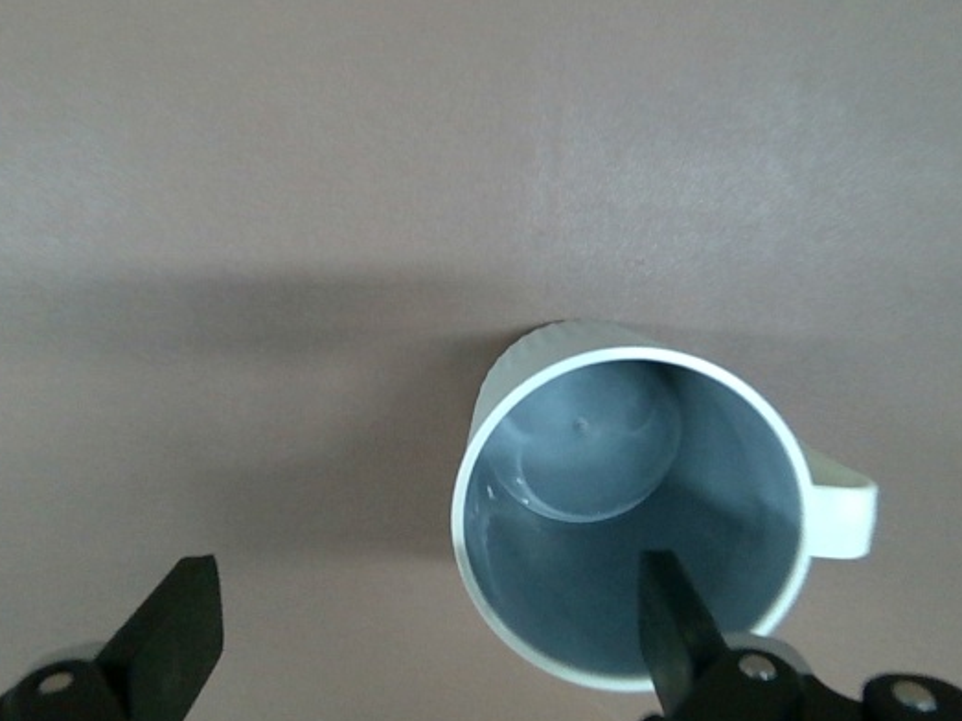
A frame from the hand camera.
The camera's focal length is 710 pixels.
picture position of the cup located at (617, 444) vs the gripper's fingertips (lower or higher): higher
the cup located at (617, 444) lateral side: right
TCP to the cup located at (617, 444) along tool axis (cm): 8.1
